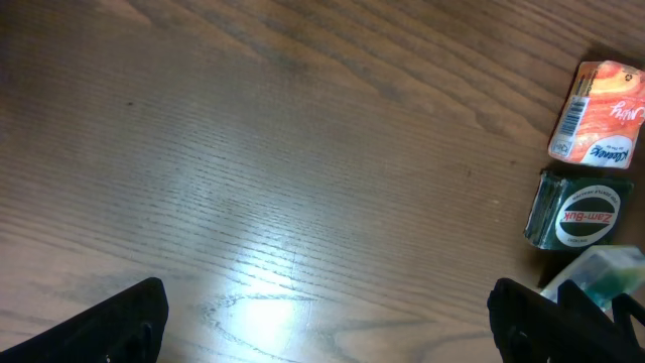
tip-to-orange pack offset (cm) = right: 20.1, then up: 1.5, then forward: 16.3
